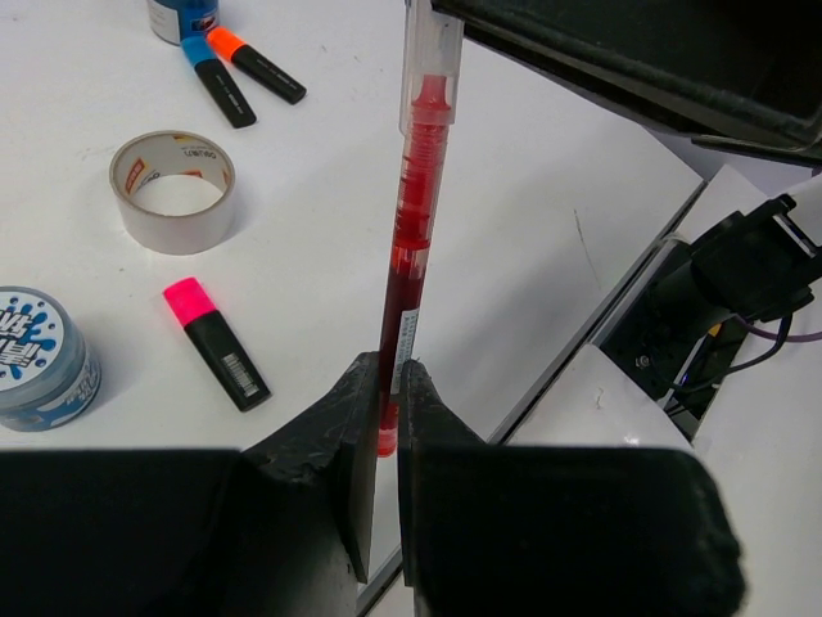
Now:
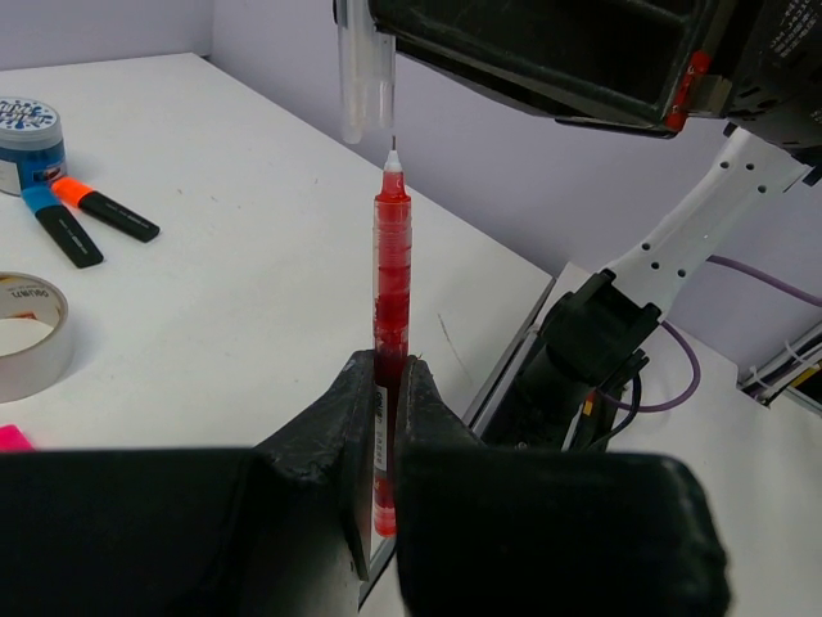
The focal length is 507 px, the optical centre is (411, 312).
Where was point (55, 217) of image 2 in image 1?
[213, 73]
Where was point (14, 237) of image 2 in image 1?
[178, 90]
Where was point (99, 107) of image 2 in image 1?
out of view
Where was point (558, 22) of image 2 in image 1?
moved
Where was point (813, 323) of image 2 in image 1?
out of view
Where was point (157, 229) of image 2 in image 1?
[303, 90]
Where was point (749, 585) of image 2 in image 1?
out of view
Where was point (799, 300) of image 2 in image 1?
out of view
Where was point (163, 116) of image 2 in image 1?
out of view
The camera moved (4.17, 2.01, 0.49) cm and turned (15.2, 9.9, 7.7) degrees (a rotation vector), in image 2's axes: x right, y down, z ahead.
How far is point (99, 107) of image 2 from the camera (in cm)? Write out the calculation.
Match in image 1: out of view, so can't triangulate
Depth: about 63.1 cm
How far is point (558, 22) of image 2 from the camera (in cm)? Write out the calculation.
Match in image 1: it moved, so can't triangulate
Depth: about 12.1 cm
